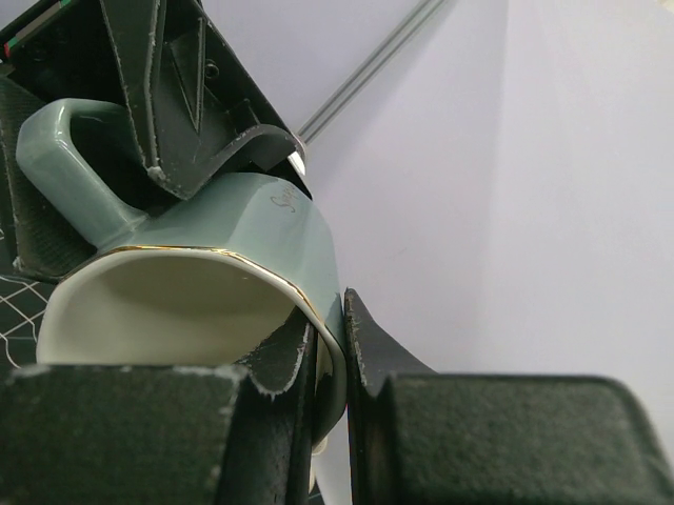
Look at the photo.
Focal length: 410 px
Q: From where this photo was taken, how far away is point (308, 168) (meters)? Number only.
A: 0.991
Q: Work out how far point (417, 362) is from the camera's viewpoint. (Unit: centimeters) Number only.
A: 8.9
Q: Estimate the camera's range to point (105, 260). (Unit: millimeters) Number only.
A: 102
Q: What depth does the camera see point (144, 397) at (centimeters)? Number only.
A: 3.3
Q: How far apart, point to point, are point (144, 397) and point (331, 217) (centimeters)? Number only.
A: 89.1
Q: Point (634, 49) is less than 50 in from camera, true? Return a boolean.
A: true
